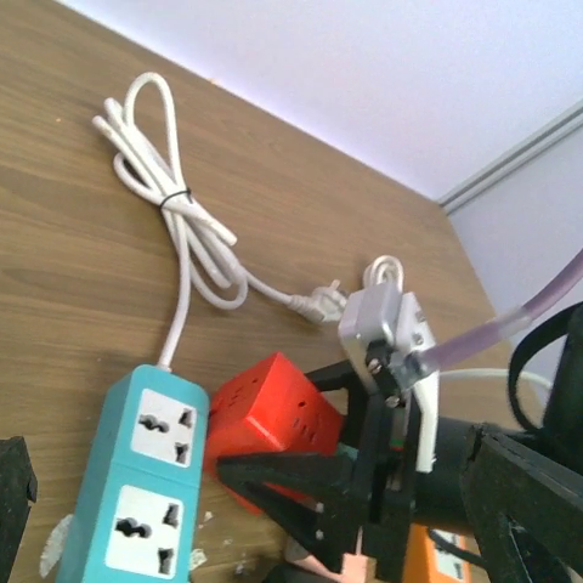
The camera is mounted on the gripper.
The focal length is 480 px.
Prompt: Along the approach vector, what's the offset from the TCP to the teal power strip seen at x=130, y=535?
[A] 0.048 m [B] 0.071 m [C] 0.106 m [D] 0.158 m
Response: B

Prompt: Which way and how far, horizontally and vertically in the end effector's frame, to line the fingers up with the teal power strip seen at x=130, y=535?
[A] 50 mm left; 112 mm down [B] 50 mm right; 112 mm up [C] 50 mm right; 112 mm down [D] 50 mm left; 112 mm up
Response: A

